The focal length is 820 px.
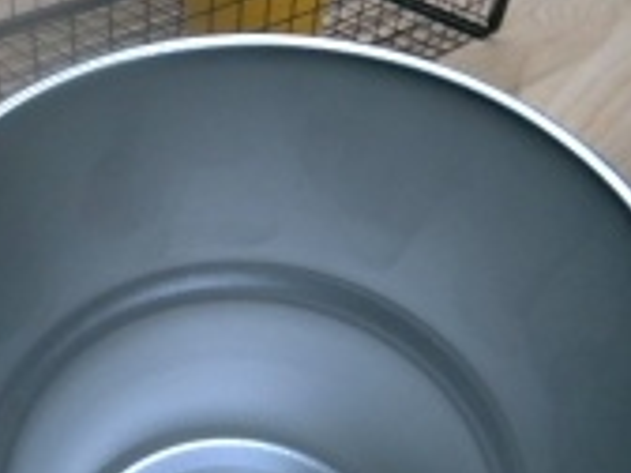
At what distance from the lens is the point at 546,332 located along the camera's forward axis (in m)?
0.091

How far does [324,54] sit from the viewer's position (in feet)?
0.291

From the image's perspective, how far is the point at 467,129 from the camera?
90mm

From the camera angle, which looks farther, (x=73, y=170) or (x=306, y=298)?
(x=306, y=298)

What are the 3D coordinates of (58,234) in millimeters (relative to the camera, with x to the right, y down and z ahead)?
(-29, 0, 89)

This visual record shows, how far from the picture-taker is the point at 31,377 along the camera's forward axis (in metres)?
0.095

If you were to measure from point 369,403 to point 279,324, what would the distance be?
18 mm

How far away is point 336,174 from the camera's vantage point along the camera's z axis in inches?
3.88

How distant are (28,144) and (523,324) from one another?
0.185 feet

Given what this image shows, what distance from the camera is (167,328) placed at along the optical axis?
0.379 feet

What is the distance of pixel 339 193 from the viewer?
100mm

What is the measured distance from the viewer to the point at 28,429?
0.318 feet

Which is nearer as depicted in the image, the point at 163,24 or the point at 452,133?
the point at 452,133

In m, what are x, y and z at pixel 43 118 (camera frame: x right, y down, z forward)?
(-0.027, -0.012, 0.080)

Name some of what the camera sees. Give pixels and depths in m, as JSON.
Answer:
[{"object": "bare steel cup", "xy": [279, 411], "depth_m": 0.134}]

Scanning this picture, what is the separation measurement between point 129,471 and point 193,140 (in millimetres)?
66

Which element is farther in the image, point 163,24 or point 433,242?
point 163,24

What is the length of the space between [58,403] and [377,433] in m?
0.049
